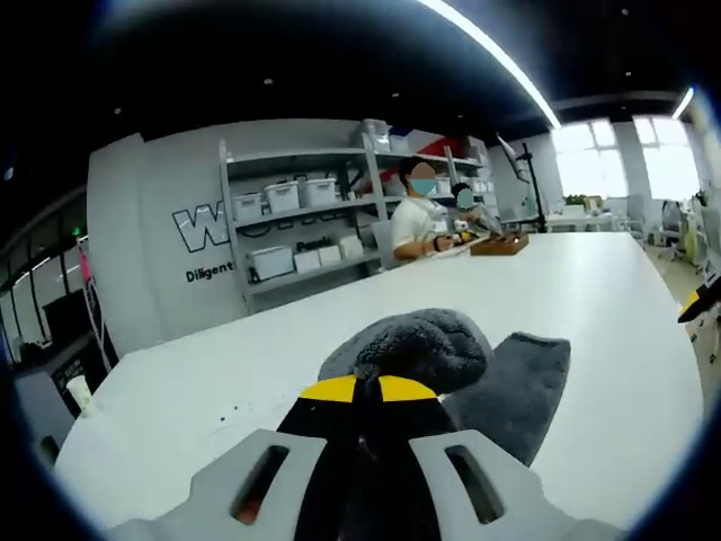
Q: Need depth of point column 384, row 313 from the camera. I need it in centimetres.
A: 63.5 cm
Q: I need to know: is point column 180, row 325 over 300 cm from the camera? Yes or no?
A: No
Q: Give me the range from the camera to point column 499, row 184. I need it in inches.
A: 182.9 in
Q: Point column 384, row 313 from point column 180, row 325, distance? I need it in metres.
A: 2.334 m
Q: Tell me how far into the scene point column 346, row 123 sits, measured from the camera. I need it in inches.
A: 116.1 in
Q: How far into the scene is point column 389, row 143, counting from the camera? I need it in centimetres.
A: 265.1 cm
